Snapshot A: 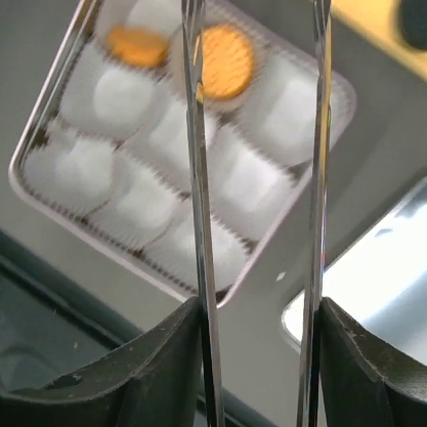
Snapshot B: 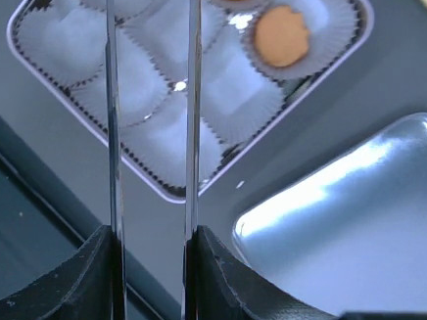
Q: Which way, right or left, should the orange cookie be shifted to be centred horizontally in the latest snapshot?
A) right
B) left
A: B
